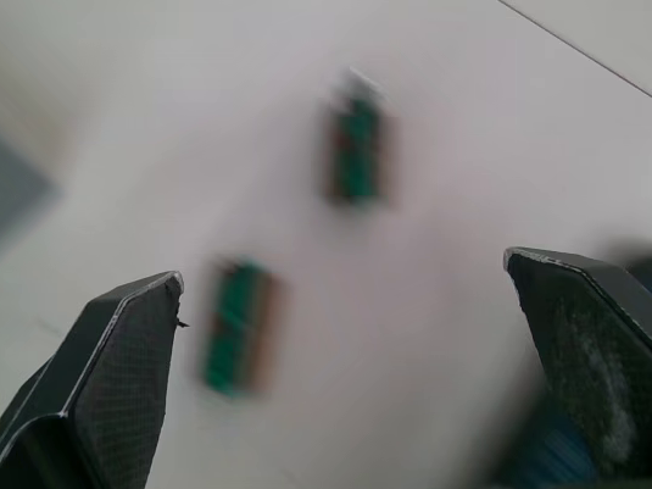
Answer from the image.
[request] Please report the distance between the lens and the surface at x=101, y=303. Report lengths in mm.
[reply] 75
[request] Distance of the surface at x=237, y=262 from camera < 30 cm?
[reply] Yes
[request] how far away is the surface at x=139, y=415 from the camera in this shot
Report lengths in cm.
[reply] 7.6
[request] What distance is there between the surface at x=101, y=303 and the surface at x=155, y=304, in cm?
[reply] 1.3
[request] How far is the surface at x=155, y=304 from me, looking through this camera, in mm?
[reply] 87
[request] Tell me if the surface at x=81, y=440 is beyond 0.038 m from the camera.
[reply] Yes
